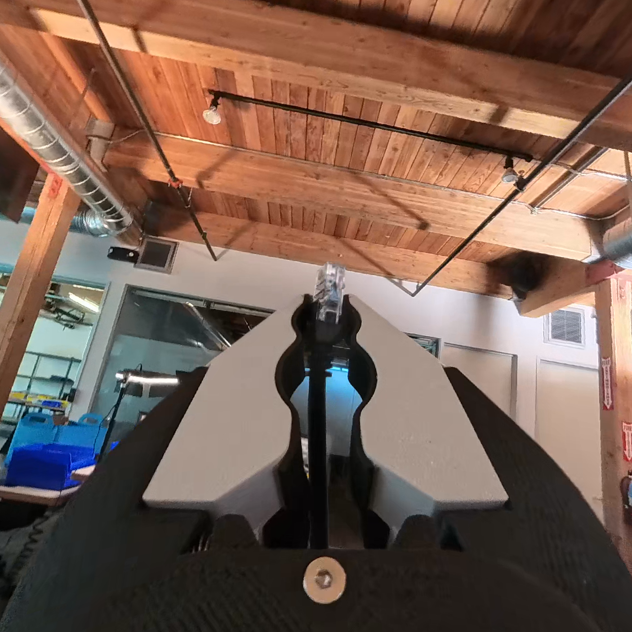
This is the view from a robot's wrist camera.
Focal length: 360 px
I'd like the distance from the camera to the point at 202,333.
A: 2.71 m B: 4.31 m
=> B
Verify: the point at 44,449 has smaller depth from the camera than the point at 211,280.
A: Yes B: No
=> A
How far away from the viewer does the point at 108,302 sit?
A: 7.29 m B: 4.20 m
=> B
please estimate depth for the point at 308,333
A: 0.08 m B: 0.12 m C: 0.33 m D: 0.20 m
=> B
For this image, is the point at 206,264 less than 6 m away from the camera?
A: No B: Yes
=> B
